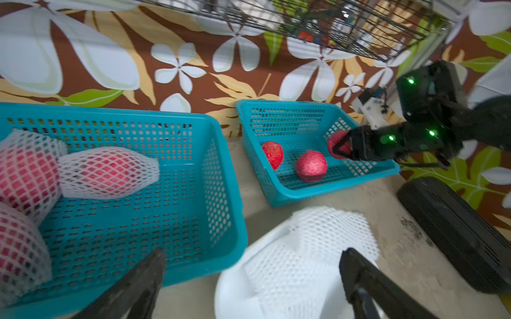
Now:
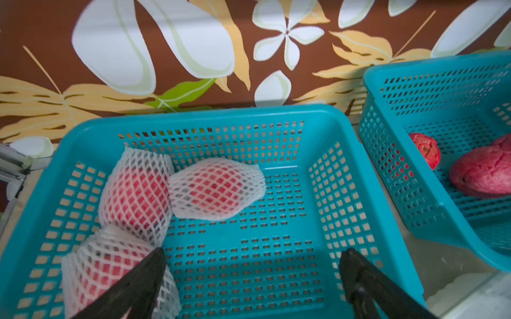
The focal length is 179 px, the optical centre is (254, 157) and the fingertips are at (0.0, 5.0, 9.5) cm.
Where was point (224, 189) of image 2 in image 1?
[116, 172]
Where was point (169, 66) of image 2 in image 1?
[77, 74]
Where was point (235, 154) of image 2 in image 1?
[136, 149]
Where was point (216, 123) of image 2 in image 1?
[116, 118]
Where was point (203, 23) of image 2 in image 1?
[111, 48]
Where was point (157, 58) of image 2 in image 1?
[66, 66]
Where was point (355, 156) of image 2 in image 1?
[220, 148]
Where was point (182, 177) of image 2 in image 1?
[73, 159]
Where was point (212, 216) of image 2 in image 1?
[103, 194]
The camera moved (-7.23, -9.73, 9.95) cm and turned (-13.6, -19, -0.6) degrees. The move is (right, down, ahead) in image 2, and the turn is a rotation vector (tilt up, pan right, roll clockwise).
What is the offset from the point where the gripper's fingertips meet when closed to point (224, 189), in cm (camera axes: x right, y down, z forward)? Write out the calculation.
Same point in image 1: (116, 172)
Lens distortion: small
With the camera's turn undone = (116, 172) rotated by (13.6, 19, 0.6) degrees = (193, 129)
Parallax in y = 129 - 189 = -60 px
Pixels from centre = 129 - 157 = -28 px
Depth = (focal length * move down - pixels from centre * move ahead) / parallax = (179 * (-9.73) - (-28) * 9.95) / (-60) = (-1741.67 - (-278.6)) / (-60) = -1463.07 / (-60) = 24.4 cm
Right of the camera ≈ -4.0 cm
Down from the camera ≈ 4.0 cm
Offset = (right, down, depth) - fingertips = (-4.0, 4.0, 24.4) - (0.0, 5.0, 9.5) = (-4.0, -1.0, 14.9) cm
Would the fingertips close on that exact spot? no
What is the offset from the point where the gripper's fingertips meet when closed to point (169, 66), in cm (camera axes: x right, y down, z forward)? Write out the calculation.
Same point in image 1: (77, 74)
Lens distortion: small
With the camera's turn undone = (77, 74) rotated by (13.6, 19, 0.6) degrees = (155, 41)
Parallax in y = 41 - 66 = -25 px
Pixels from centre = 41 - 157 = -116 px
Depth = (focal length * move down - pixels from centre * move ahead) / parallax = (179 * (-9.73) - (-116) * 9.95) / (-25) = (-1741.67 - (-1154.2)) / (-25) = -587.47 / (-25) = 23.5 cm
Right of the camera ≈ -11.2 cm
Down from the camera ≈ -11.2 cm
Offset = (right, down, depth) - fingertips = (-11.2, -11.2, 23.5) - (0.0, 5.0, 9.5) = (-11.2, -16.2, 14.0) cm
Would the fingertips close on that exact spot? no
